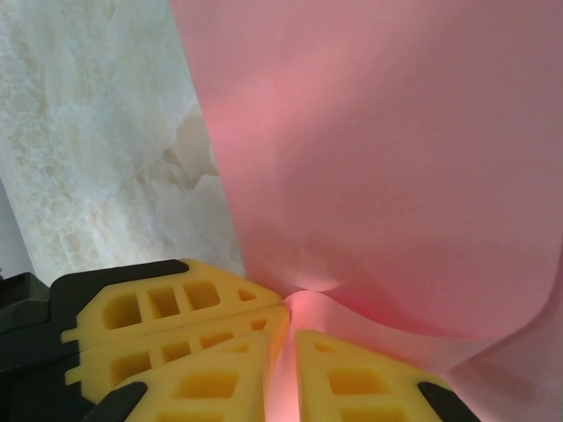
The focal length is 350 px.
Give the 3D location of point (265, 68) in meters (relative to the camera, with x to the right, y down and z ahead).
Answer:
(-0.005, -0.043, 0.100)

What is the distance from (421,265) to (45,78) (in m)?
0.272

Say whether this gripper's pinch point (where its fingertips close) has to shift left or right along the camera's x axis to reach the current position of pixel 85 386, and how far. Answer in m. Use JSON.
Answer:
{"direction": "left", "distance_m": 0.045}

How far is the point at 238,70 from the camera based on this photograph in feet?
0.354

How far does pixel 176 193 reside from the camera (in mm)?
155

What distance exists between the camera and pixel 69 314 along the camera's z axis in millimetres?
87

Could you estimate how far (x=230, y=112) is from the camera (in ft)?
0.381

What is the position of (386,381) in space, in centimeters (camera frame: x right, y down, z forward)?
(2.0, 3.1, 6.4)

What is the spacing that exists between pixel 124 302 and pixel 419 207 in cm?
8.1

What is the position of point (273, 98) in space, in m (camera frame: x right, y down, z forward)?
(-0.003, -0.034, 0.101)

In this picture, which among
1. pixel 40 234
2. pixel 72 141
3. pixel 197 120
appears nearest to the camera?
pixel 197 120

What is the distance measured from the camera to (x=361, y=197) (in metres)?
0.090

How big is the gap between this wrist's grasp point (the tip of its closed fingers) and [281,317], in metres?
0.013

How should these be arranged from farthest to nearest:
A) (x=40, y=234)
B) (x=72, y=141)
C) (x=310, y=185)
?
(x=40, y=234) → (x=72, y=141) → (x=310, y=185)

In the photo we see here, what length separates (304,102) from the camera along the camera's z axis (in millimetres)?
94

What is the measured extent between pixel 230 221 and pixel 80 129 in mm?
148

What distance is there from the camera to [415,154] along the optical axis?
0.254 feet

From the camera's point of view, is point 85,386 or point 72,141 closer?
point 85,386

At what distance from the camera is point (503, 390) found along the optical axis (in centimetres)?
7.8

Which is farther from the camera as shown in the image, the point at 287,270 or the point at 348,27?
the point at 287,270

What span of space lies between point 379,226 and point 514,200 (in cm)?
3.0

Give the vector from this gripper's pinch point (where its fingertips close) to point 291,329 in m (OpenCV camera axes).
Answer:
(0.003, 0.002, 0.019)

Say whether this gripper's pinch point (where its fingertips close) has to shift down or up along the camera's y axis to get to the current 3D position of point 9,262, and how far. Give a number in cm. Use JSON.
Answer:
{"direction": "down", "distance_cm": 3.6}

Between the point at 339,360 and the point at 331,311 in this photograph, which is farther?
the point at 331,311

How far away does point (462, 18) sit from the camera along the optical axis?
0.064 meters

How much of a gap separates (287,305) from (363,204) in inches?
1.78

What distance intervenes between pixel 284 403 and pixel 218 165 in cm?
8.2
